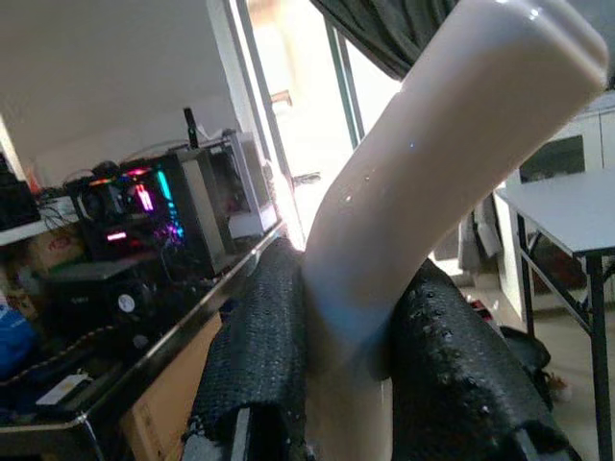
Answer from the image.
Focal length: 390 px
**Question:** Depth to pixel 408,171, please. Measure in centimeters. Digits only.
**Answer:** 6.4

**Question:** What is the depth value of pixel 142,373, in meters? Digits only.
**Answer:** 0.813

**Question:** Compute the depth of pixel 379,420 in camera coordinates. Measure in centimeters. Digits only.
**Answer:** 8.6

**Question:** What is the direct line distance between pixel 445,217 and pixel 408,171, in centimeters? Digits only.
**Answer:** 1.1

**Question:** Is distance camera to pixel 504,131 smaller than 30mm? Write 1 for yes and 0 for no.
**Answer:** 0

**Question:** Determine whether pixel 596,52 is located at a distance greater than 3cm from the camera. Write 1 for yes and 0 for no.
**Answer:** 1

